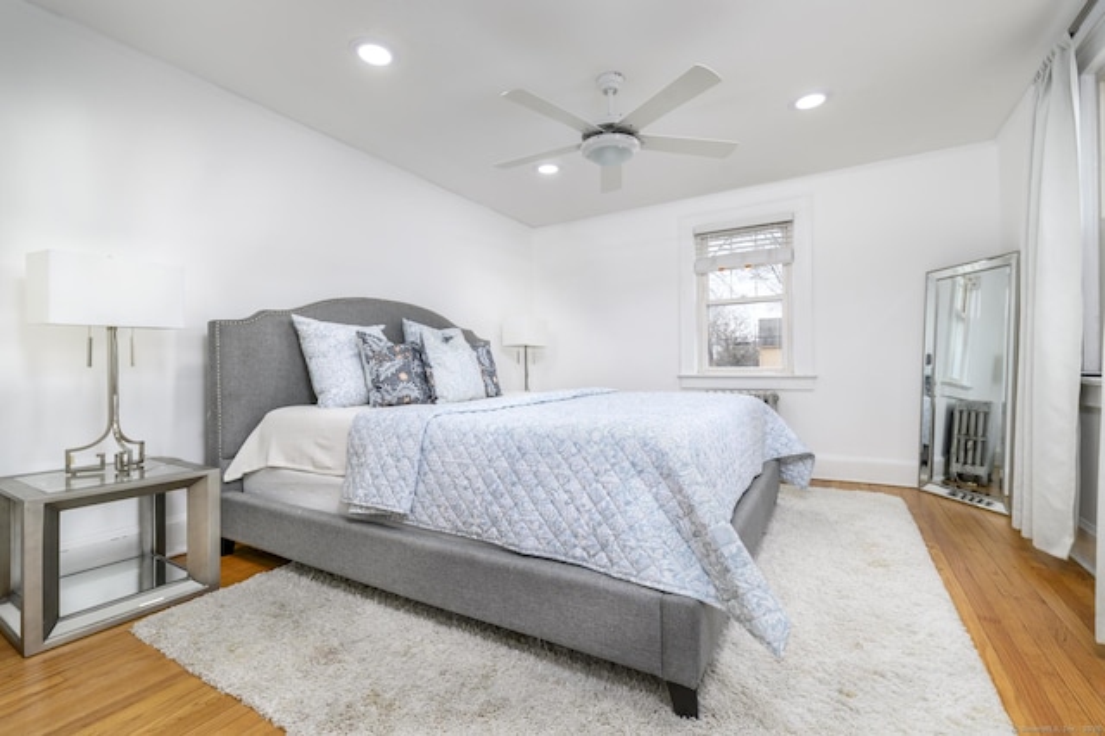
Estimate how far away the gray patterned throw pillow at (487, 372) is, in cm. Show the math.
Edge pixels: (480, 340), (496, 397)
Physical span: about 41.2 cm
Apparent span = sqrt((496 - 480)^2 + (397 - 340)^2) = 59 px
Focal length: about 510 px
Depth = focal length * physical span / apparent span = 510 * 41.2 / 59 = 356.1 cm
